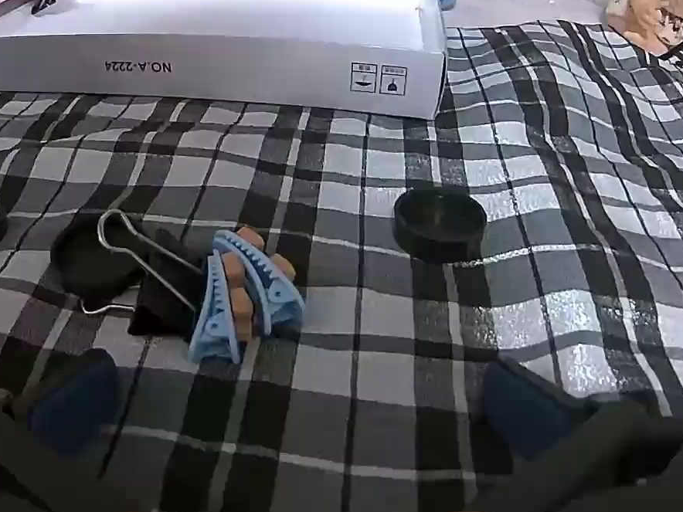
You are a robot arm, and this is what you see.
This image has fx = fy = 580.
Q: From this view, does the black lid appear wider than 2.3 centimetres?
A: yes
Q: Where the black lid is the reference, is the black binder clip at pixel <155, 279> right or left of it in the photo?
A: left
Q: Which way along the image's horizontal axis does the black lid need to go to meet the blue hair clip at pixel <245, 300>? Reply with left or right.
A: left
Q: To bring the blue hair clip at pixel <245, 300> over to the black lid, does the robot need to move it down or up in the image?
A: up
